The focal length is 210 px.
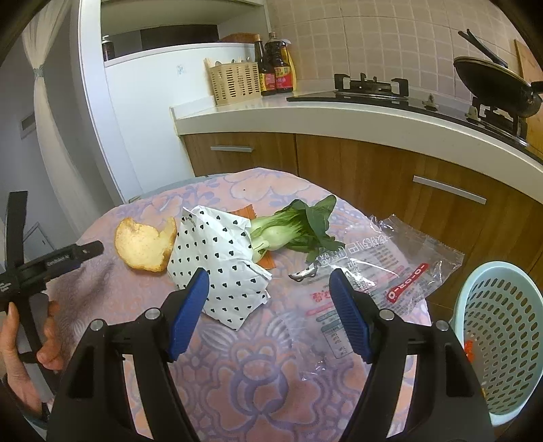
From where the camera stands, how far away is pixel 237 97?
60.5 cm

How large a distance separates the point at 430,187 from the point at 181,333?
1.225ft

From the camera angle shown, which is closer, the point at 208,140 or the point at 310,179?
the point at 310,179

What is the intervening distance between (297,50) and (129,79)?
718mm

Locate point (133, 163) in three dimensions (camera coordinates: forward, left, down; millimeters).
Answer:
(475, 381, -162)

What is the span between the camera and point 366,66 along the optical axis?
1.968ft

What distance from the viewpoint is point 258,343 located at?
14.2 cm

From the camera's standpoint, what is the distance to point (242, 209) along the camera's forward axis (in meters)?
0.225

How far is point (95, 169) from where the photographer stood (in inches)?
24.10

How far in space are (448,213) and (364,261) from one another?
0.800ft

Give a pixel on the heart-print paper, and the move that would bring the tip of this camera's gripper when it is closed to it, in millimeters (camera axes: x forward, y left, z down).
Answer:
(221, 258), offset (13, 36, -10)

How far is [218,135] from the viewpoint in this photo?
48.6cm

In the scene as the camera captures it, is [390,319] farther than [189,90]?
No

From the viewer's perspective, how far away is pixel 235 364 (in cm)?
13.0

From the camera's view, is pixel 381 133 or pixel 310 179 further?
pixel 310 179

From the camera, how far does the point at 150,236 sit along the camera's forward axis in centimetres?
25.2

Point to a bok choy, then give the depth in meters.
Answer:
(292, 228), 0.196 meters

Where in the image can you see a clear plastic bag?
[380,272]

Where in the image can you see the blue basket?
[502, 337]

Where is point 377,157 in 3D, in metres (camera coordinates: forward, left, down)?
(0.302, -0.176, -0.104)

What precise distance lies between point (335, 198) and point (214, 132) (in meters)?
0.398
